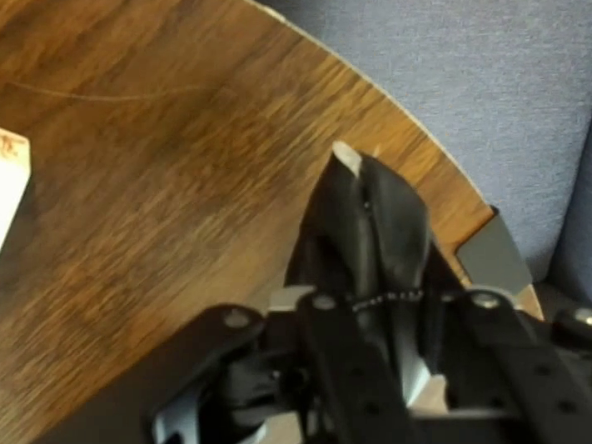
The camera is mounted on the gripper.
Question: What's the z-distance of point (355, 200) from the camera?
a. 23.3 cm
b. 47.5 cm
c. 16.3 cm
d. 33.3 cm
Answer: c

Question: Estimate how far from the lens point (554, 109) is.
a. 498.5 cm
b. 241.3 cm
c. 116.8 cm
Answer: c

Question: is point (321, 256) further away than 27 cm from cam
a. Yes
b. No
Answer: b

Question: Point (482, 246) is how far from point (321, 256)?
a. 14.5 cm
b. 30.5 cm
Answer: a

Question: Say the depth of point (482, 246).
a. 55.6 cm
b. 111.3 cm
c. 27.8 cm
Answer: c

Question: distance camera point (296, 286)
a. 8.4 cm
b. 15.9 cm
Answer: b

